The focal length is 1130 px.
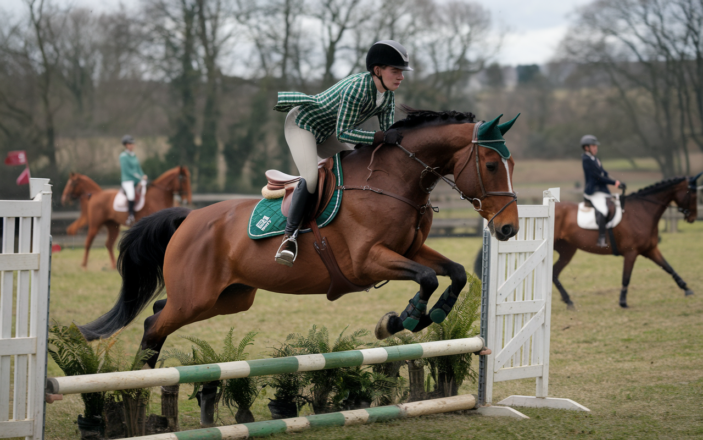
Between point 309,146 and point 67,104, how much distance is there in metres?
28.5

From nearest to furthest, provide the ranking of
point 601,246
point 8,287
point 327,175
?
point 8,287 < point 327,175 < point 601,246

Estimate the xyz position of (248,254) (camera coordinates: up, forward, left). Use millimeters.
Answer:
(-214, 7047, 642)

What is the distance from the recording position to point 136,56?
34625mm

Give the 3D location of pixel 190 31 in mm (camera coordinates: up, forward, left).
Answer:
(5856, 35094, 5004)

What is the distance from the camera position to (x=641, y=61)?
42.9 meters

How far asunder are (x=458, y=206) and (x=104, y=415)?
34.6 meters

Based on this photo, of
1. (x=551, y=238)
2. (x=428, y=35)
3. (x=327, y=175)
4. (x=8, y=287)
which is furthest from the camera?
(x=428, y=35)

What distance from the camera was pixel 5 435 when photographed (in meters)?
5.08

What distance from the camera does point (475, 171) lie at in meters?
6.25

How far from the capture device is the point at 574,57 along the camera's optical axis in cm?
4500

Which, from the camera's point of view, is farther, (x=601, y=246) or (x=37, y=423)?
(x=601, y=246)

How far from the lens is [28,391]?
526 cm

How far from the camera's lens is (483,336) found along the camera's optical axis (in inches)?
296

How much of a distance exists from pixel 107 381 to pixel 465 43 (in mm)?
34044

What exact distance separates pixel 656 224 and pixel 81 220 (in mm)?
13188

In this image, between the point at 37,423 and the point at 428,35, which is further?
the point at 428,35

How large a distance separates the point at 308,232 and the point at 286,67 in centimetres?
3038

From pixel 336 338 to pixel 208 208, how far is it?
4.50 m

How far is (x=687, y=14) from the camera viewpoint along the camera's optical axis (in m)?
42.0

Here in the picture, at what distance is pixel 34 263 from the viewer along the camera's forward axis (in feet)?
17.4

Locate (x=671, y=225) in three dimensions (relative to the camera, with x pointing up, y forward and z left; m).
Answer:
(-0.16, 35.00, -9.92)

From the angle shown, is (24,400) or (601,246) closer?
(24,400)
